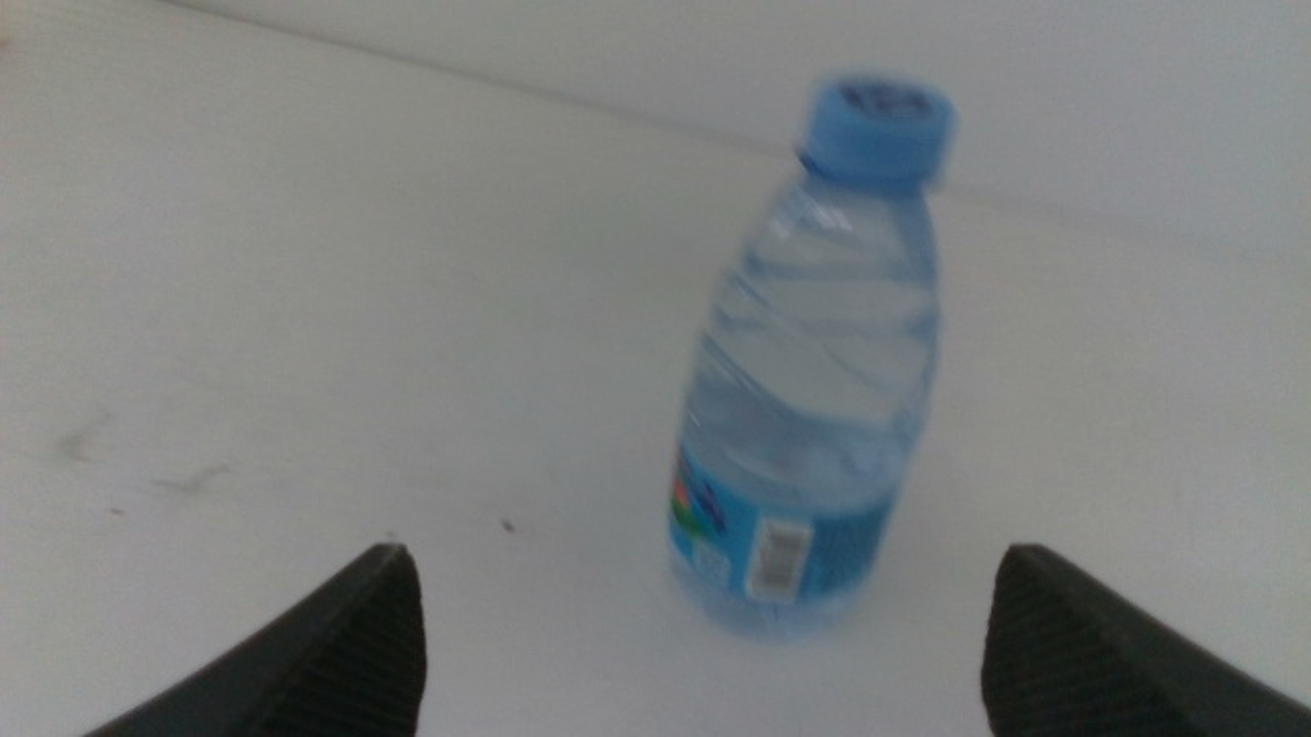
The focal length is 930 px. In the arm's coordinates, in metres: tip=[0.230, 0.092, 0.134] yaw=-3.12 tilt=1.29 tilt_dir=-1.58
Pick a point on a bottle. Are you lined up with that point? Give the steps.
Bottle: at (771, 453)
Where the gripper would land if it went straight down: below the picture
Offset right in the picture ≈ 0.029 m
Offset up in the picture ≈ 0.099 m
Picture right, in the arm's axes = (cos(yaw), sin(yaw)) = (cos(-3.12), sin(-3.12)) = (-1.000, -0.022)
Picture up, in the arm's axes = (-sin(yaw), cos(yaw)) = (0.022, -1.000)
Move = offset right * picture right + offset up * picture up = 0.029 * (-1.000, -0.022) + 0.099 * (0.022, -1.000) = (-0.027, -0.100) m
Goal = tip + move = (0.230, 0.092) + (-0.027, -0.100) = (0.203, -0.008) m
Length of the move = sqrt((-0.027)^2 + (-0.100)^2) = 0.104 m
Lined up (within 0.02 m)? 0.104 >= 0.02, so no
